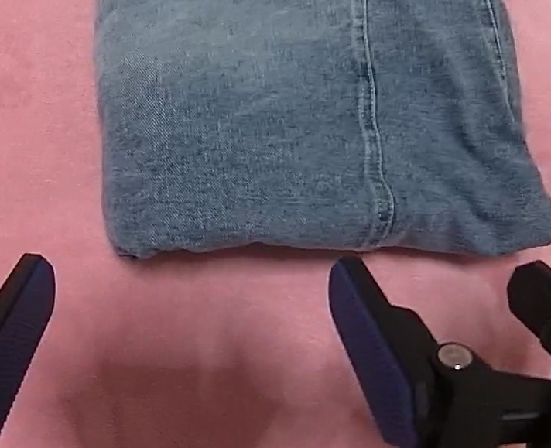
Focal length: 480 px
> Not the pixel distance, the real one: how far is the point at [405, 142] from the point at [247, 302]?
5.3 in
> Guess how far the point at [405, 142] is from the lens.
11.2 in
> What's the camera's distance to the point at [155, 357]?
10.5 in
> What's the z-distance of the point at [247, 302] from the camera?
10.9 in
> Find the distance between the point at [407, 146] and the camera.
11.2 in
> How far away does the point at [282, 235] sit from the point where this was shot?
10.4 in
